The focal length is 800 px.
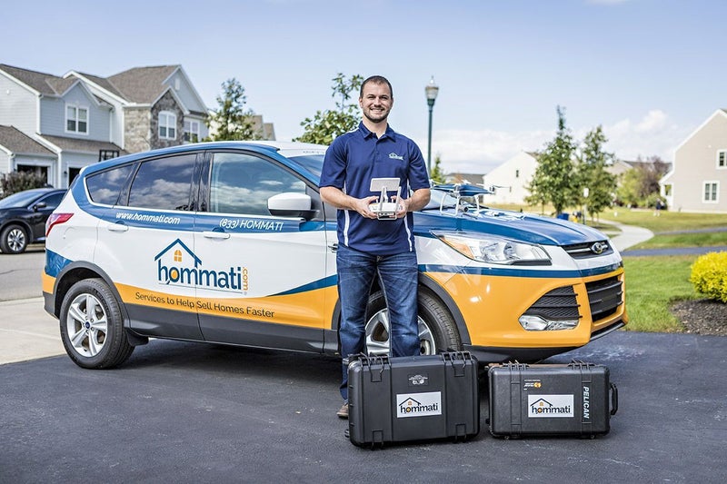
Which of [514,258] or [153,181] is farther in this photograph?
[153,181]

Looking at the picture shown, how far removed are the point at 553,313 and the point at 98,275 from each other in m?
3.81

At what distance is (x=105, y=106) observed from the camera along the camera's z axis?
1697 inches

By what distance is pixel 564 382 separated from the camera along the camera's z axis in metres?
4.68

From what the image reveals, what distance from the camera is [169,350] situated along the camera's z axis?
764cm

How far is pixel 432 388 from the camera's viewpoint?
4605 millimetres

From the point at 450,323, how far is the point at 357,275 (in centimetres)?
69

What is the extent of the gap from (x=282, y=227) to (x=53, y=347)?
10.6ft

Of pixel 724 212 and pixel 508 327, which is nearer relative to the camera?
pixel 508 327

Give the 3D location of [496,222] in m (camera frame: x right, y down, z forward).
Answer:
(0.89, -0.13, 5.33)

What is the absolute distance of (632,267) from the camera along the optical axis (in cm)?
1597

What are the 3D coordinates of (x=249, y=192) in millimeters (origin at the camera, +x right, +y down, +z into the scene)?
(-862, -371, 6043)

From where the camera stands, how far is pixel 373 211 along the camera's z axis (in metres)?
4.73

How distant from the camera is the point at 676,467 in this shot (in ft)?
13.8

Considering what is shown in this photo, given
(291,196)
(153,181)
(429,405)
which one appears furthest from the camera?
(153,181)

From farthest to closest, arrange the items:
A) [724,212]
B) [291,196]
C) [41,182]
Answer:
[724,212]
[41,182]
[291,196]

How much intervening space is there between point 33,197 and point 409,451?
18.0 meters

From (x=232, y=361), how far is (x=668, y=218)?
2021 inches

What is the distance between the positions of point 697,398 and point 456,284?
6.80ft

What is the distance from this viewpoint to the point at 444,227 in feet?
17.4

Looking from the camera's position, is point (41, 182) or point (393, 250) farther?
point (41, 182)

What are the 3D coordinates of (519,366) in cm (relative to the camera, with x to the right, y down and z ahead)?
(93, 74, 477)

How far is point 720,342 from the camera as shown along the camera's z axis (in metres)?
7.88
